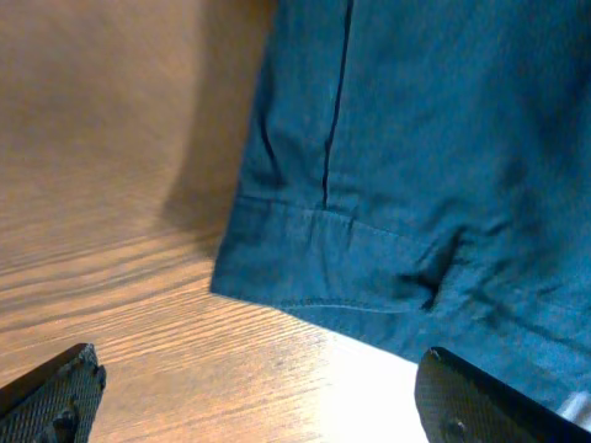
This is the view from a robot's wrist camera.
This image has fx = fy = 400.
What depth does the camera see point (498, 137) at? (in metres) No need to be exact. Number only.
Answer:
0.19
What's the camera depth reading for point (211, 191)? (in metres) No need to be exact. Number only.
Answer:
0.19
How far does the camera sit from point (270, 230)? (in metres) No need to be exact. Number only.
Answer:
0.19
